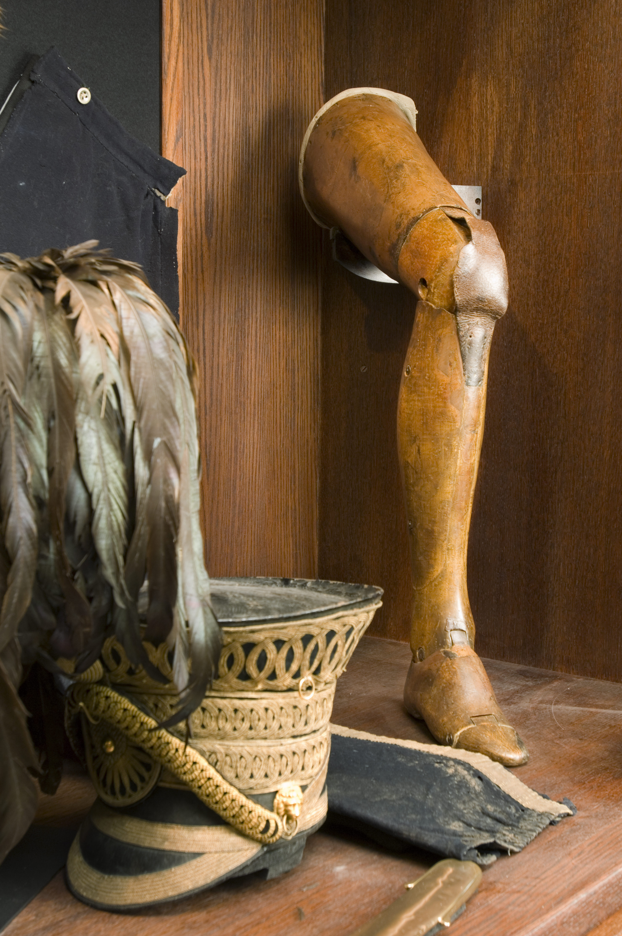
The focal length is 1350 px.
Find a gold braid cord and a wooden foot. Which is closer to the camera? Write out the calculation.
Gold braid cord: pixel (178, 762), depth ≈ 102.5 cm
Wooden foot: pixel (462, 706), depth ≈ 133.1 cm
Compare the depths: 102.5 < 133.1
Closer to the camera: gold braid cord
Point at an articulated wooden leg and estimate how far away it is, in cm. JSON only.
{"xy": [446, 533], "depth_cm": 140.8}
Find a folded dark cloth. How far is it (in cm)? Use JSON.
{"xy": [433, 798], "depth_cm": 116.6}
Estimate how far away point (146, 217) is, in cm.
163.3
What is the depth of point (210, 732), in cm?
103.6
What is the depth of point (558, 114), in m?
1.658
